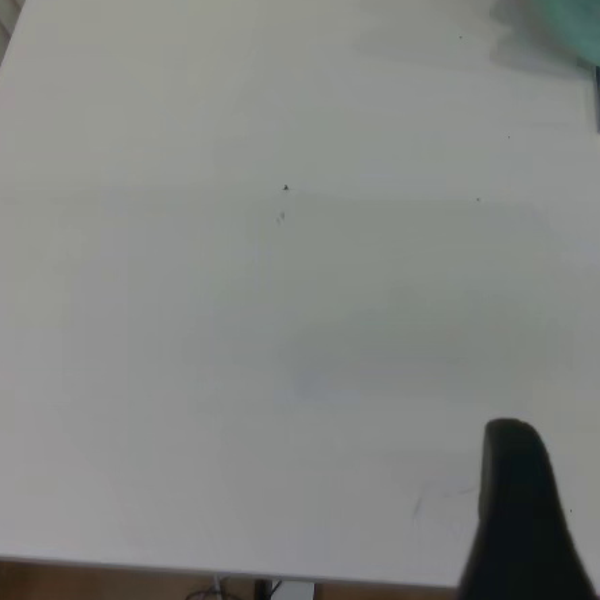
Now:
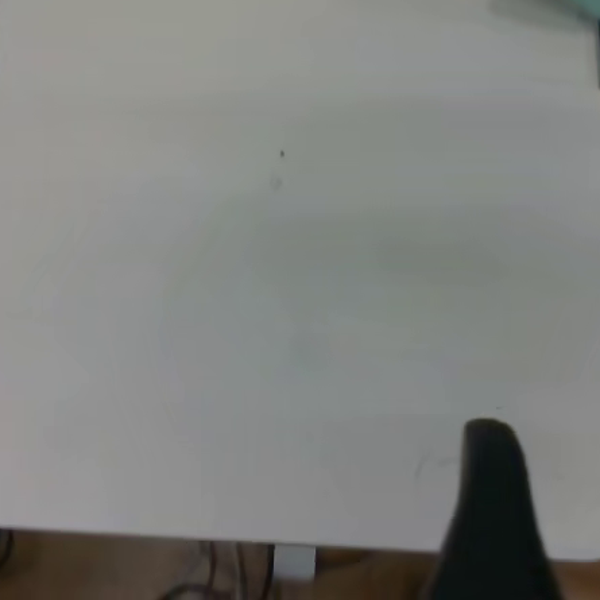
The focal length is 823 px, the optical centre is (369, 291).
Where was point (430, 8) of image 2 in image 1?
[434, 59]
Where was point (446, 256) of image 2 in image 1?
[451, 290]
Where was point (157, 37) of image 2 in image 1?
[170, 85]
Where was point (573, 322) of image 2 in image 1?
[578, 355]
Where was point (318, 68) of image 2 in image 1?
[326, 113]
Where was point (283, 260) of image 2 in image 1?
[289, 294]
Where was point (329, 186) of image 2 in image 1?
[335, 223]
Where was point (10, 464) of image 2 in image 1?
[8, 495]
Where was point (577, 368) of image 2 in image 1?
[583, 400]
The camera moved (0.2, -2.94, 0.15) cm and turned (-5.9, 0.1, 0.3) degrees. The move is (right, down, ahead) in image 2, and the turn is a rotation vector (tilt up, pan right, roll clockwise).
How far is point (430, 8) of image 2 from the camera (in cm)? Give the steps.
Match in image 1: (434, 59)
Lens distortion: small
Without the rotation = (434, 59) rotated by (5.9, -0.1, -0.3) degrees = (433, -36)
Disparity in y = -36 - 8 = -44 px
Pixels from centre = -36 - 291 = -327 px
Depth = (focal length · move down - pixels from centre · move ahead) / disparity = (823 · (-2.94) - (-327) · 0.15) / (-44) = (-2419.62 - (-49.05)) / (-44) = -2370.57 / (-44) = 53.9 cm
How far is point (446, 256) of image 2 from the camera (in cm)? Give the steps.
Match in image 1: (451, 290)
Lens distortion: small
Without the rotation = (451, 290) rotated by (5.9, -0.1, -0.3) degrees = (450, 205)
Disparity in y = 205 - 256 = -51 px
Pixels from centre = 205 - 291 = -86 px
Depth = (focal length · move down - pixels from centre · move ahead) / disparity = (823 · (-2.94) - (-86) · 0.15) / (-51) = (-2419.62 - (-12.9)) / (-51) = -2406.72 / (-51) = 47.2 cm
